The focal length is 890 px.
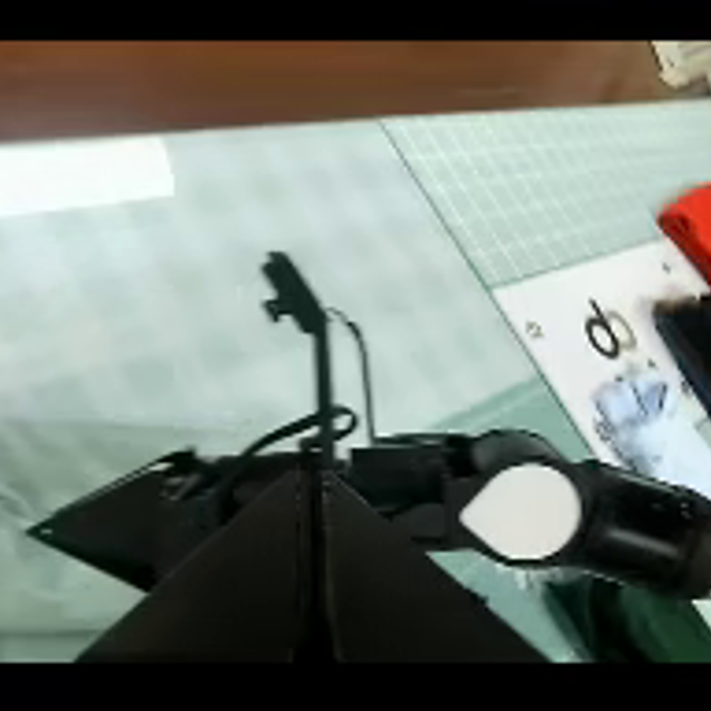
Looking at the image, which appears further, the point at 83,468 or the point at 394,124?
the point at 394,124

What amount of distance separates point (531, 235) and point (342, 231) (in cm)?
34.1

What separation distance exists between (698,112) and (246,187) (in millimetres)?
1274

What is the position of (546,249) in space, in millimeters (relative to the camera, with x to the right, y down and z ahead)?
(249, -138, 1175)

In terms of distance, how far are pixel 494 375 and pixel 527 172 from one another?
40.7 centimetres

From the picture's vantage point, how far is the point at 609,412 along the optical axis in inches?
41.99

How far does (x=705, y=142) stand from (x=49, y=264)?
1.44m

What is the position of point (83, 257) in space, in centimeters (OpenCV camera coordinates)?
(-22.1, -8.0, 71.5)

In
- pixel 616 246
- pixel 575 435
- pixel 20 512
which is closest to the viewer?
pixel 20 512

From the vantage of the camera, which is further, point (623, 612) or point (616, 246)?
point (616, 246)

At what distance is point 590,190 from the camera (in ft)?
4.41

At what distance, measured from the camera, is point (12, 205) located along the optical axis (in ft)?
2.29

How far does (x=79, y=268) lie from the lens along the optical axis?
0.71 metres

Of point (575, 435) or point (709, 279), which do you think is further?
point (709, 279)

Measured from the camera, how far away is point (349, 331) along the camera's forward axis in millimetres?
864

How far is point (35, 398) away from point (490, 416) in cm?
47.8

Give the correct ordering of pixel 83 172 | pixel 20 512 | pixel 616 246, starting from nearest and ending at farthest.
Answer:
pixel 20 512 < pixel 83 172 < pixel 616 246

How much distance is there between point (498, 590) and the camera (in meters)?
0.81

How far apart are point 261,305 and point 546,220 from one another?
1.803 feet

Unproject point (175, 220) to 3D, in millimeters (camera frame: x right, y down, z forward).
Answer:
(-162, -122, 797)

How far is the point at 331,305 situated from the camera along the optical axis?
869 millimetres

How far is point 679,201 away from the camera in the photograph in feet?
4.78

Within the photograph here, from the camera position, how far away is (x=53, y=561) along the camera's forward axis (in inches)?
22.67
